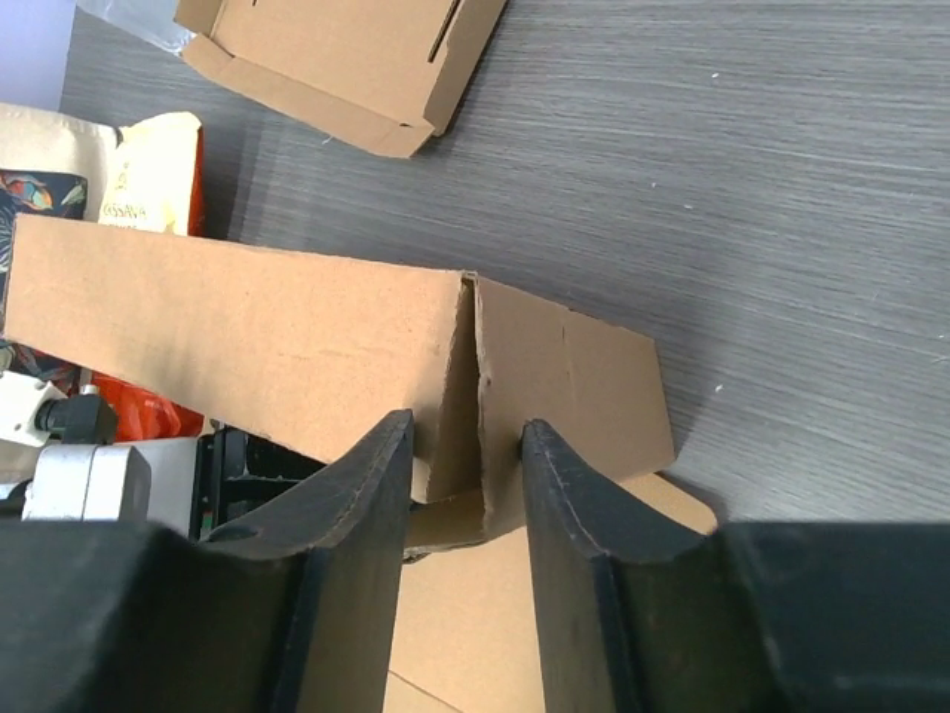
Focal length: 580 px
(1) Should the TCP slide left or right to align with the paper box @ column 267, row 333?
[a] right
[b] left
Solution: [b]
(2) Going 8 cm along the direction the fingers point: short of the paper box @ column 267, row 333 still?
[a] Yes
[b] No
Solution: [b]
